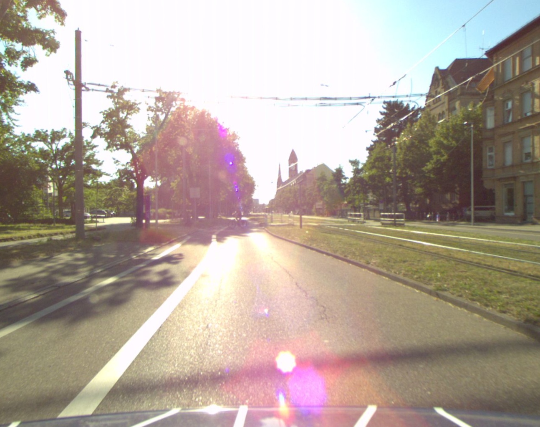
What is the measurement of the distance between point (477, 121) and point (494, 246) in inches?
1230

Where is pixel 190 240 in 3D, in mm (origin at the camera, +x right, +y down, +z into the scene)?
(-4831, 1571, 22073)

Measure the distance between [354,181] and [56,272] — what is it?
55.9 m

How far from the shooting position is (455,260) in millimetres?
11368

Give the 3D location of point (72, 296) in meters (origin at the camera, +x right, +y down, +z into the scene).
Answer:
(-4.26, 1.79, 7.82)

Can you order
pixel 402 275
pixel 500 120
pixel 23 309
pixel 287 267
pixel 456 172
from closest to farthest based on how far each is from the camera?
1. pixel 23 309
2. pixel 402 275
3. pixel 287 267
4. pixel 500 120
5. pixel 456 172

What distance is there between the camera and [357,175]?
6367 centimetres

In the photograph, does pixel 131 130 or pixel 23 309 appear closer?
pixel 23 309

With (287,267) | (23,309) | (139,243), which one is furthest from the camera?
(139,243)

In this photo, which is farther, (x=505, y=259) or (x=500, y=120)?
(x=500, y=120)

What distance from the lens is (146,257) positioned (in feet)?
47.4

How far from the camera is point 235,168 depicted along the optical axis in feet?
227

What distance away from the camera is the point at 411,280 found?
828 cm

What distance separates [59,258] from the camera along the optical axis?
42.8 ft

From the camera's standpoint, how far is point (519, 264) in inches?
410

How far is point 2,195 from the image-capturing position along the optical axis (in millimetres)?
25192

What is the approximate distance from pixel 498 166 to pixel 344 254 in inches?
1195

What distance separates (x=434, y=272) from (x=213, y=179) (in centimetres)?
5851

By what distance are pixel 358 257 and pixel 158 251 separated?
8.84 metres

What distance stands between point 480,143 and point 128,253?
1604 inches

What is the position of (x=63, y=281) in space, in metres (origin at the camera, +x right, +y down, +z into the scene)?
(-5.30, 1.74, 9.27)

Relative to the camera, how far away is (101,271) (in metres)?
11.0
